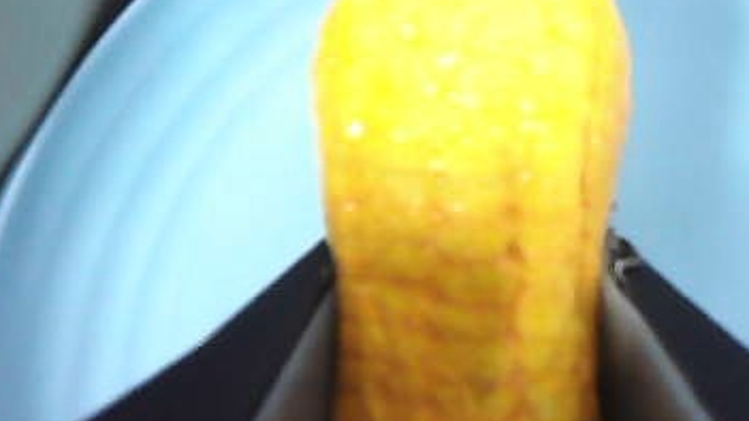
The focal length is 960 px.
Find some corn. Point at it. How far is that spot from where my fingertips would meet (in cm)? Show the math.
Where the fingertips would meet: at (470, 257), depth ≈ 13.4 cm
Corn: at (476, 52), depth ≈ 10.1 cm
Forward = object depth - fingertip depth = 10.1 - 13.4 = -3.3 cm
Right of the fingertips ≈ 0.1 cm
Down from the fingertips ≈ -2.8 cm
Total distance = √(forward² + right² + down²) = √((-3.3)² + 0.1² + (-2.8)²) = 4.3 cm
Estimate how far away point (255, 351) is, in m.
0.094
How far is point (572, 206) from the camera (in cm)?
10.2
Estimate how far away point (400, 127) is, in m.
0.101
